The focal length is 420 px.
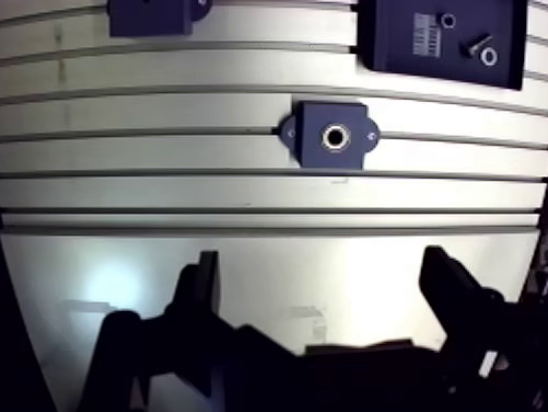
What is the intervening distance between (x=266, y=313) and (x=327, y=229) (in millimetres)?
146

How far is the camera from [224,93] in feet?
1.523

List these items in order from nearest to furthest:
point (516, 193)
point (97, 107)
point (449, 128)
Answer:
point (97, 107) < point (449, 128) < point (516, 193)

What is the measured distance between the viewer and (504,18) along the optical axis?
1.446 ft

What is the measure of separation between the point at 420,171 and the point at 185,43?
1.079 ft

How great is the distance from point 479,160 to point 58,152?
1.800ft

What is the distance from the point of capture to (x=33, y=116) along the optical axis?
0.450 m

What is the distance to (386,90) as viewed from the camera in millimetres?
481

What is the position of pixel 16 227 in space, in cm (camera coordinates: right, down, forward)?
(-35.2, 2.9, 49.9)

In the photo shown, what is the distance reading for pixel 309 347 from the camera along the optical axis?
599mm

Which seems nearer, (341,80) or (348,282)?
(341,80)

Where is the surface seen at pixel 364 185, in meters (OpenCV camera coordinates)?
(0.114, -0.025, 0.520)

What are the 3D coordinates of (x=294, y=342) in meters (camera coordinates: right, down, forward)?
(0.032, 0.199, 0.592)

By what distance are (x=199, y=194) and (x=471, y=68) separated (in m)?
0.377

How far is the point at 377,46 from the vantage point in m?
0.426

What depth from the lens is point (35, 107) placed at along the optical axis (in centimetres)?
44.6

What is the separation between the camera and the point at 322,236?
0.533 metres

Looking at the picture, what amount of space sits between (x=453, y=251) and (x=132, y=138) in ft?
1.487

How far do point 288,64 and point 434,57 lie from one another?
179mm

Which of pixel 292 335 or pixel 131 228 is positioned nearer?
pixel 131 228

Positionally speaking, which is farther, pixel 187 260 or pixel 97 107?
pixel 187 260

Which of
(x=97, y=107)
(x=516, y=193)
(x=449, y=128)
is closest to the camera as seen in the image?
(x=97, y=107)

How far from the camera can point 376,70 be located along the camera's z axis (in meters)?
0.437
